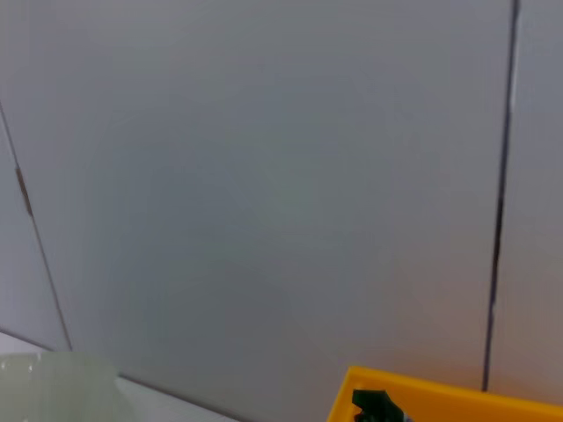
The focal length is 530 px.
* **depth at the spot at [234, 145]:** 35.5 cm
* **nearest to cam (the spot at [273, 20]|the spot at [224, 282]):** The spot at [273, 20]
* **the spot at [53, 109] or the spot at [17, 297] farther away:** The spot at [17, 297]
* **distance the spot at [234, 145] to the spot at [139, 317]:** 21.3 cm
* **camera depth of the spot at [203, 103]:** 35.3 cm
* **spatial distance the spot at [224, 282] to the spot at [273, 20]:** 20.0 cm
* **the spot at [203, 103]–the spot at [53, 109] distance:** 14.9 cm
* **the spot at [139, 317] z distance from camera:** 48.2 cm
